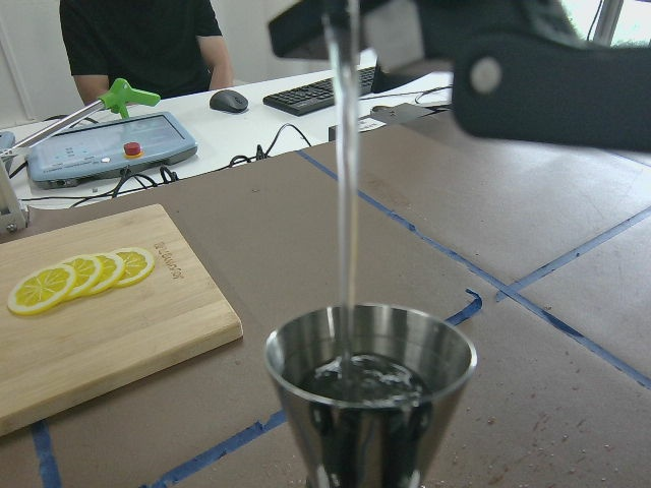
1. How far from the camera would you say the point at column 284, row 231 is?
Measured from the camera, the point at column 284, row 231 is 0.543 meters away.
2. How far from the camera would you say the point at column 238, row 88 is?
Measured from the camera, the point at column 238, row 88 is 1.342 meters away.
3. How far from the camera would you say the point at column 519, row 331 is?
Measured from the camera, the point at column 519, row 331 is 0.410 meters away.
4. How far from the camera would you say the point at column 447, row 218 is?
Measured from the camera, the point at column 447, row 218 is 0.567 meters away.
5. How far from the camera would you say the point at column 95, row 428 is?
Measured from the camera, the point at column 95, row 428 is 0.331 meters away.
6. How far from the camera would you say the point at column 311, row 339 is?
Measured from the camera, the point at column 311, row 339 is 0.142 meters away.
